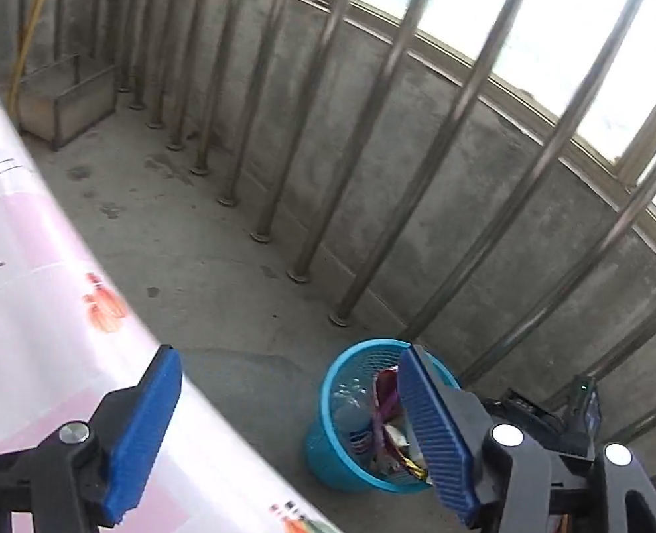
Q: What's the depth of the spot at (289,56) in this frame?
A: The distance from the camera to the spot at (289,56) comes out to 79.7 cm.
Q: How much further away from here is the spot at (19,123) than the spot at (146,356)?
A: Behind the spot at (146,356), at a greater camera distance, sits the spot at (19,123), by 67.5 cm.
Q: What distance is the spot at (421,268) from the camera at?
A: From the lens, the spot at (421,268) is about 83.7 cm away.
Q: Estimate how far from the lens the spot at (48,113) is.
A: The spot at (48,113) has a depth from the camera of 86.9 cm.
Q: what is distance of the spot at (314,447) to the camera
A: The camera is separated from the spot at (314,447) by 58.4 cm.
Q: Give me the range from the camera to the spot at (593,228).
A: The spot at (593,228) lies at roughly 56.2 cm from the camera.
